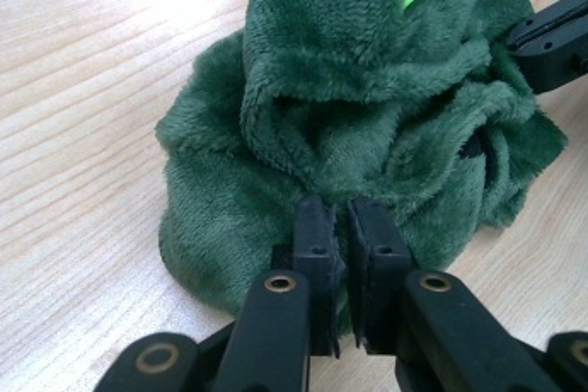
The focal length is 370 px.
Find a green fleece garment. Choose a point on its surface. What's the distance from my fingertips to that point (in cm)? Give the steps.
Where the fingertips would meet: at (331, 211), depth ≈ 11.2 cm
Green fleece garment: at (336, 137), depth ≈ 12.5 cm
Forward = object depth − fingertip depth = 12.5 − 11.2 = 1.3 cm
Right of the fingertips ≈ 0.3 cm
Down from the fingertips ≈ -2.5 cm
Distance = √(forward² + right² + down²) = √(1.3² + 0.3² + (-2.5)²) = 2.8 cm
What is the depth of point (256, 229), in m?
0.099
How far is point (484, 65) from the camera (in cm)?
14.1
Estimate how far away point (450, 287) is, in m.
0.069
